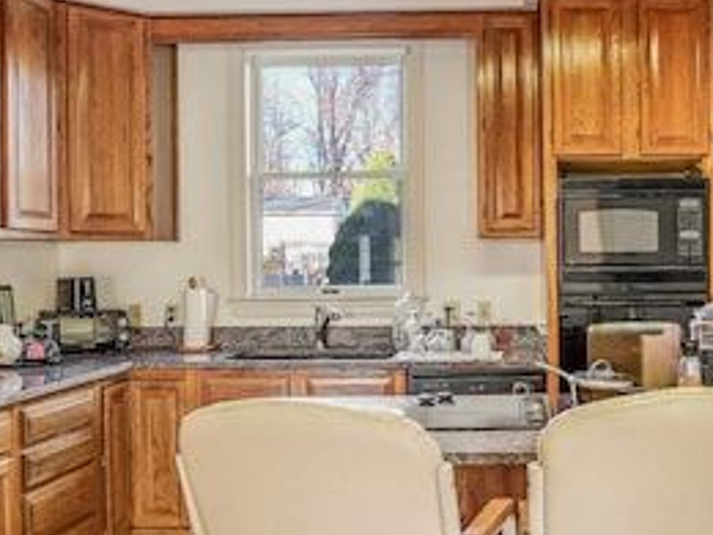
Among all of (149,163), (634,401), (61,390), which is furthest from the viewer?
(149,163)

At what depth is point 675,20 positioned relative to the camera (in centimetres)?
369

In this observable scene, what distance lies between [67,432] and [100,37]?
1858 mm

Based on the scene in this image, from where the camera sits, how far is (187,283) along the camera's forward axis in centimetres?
475

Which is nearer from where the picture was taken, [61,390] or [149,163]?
[61,390]

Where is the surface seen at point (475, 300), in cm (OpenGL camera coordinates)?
(64, -17, -449)

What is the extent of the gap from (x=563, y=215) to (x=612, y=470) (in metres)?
2.39

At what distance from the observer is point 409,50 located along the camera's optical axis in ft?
14.8

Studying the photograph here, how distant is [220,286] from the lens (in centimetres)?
475

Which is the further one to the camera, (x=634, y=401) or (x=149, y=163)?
(x=149, y=163)

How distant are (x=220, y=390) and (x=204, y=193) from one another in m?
1.13

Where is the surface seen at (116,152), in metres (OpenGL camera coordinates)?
(-1.10, 0.55, -4.40)

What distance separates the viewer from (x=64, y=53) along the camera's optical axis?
4.30 metres

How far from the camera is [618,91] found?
3.74m

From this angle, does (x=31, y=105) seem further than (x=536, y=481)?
Yes

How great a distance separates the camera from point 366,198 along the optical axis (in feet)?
15.2

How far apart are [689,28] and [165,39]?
252cm

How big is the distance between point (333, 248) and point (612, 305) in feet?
5.22

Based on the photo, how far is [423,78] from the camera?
452 cm

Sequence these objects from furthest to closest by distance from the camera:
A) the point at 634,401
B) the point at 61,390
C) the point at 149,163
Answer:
the point at 149,163 → the point at 61,390 → the point at 634,401

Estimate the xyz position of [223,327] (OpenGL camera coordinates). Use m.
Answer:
(-0.65, -0.31, -4.73)

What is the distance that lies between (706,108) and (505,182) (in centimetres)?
103

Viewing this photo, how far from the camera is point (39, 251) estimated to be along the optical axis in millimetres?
4677
